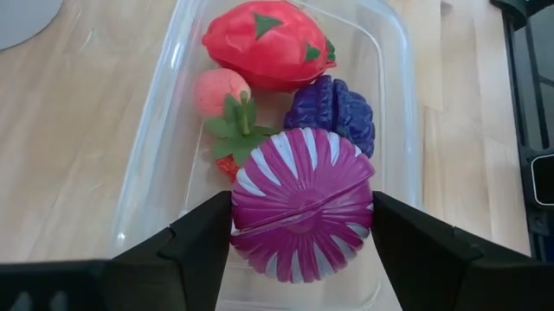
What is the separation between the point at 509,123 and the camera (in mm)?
263

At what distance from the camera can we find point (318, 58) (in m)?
0.15

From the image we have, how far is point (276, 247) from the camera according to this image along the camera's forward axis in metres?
0.09

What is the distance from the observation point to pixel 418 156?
8.35 inches

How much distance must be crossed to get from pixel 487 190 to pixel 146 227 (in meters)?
0.25

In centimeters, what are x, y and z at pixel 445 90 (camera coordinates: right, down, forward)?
(14.6, -6.0, 24.5)

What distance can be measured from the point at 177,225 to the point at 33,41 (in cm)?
14.3

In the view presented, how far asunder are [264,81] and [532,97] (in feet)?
1.00

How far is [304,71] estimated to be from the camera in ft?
0.48

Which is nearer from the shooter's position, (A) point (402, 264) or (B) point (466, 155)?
(A) point (402, 264)

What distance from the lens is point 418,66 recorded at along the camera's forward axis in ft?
0.79

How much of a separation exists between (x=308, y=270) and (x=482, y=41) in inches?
12.62

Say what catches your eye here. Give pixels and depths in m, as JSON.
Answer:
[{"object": "pink-purple ball", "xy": [301, 205], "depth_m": 0.092}, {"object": "tupperware", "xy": [396, 112], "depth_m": 0.217}]

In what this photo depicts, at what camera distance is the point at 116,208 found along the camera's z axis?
0.444 ft

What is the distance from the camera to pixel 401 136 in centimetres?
21.2

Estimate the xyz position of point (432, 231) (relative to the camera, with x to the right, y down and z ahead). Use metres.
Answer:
(0.040, 0.019, 0.072)

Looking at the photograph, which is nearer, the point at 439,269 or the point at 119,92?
the point at 439,269
